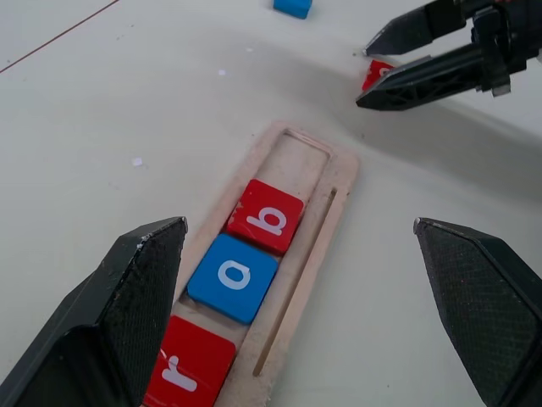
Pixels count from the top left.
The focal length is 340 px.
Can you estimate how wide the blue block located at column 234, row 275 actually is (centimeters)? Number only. 3.1
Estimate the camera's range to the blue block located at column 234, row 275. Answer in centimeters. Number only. 14.7
